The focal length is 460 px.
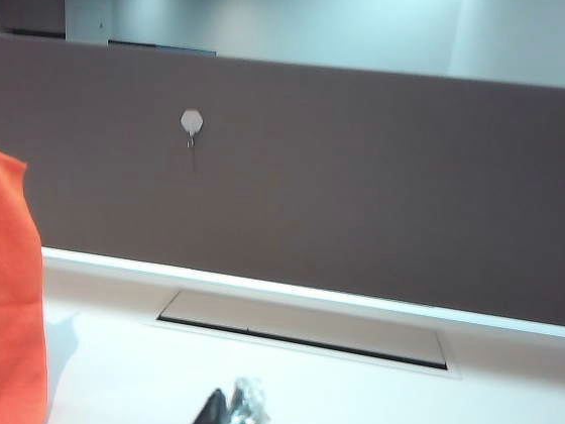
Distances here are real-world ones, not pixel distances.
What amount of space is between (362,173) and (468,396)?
0.301 meters

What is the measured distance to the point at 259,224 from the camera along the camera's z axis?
0.676 metres

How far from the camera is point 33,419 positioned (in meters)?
0.394

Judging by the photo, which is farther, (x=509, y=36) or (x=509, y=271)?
(x=509, y=36)

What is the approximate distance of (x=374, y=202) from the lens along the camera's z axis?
644 millimetres

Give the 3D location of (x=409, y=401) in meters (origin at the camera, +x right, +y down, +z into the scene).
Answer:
(0.135, 0.202, 0.492)

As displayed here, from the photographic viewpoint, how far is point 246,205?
0.670m

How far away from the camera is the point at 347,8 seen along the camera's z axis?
4.458 m

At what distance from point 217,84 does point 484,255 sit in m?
0.438

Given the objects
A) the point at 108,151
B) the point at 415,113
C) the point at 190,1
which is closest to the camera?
the point at 415,113

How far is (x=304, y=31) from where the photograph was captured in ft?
15.304

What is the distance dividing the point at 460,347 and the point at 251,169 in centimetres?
37.0

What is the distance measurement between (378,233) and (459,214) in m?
0.110

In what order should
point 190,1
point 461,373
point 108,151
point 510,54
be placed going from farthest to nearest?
1. point 190,1
2. point 510,54
3. point 108,151
4. point 461,373

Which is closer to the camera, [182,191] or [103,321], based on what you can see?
[103,321]

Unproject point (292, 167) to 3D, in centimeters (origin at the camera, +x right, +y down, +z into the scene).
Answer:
(1.3, -6.3, 64.5)

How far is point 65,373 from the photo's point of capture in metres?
0.476

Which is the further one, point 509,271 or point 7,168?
point 509,271

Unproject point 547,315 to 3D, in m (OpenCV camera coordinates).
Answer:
(0.374, 0.146, 0.657)

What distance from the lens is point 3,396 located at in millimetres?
410

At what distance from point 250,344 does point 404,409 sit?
0.191 m

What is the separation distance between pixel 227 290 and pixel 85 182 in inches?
10.70

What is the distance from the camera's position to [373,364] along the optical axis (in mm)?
551
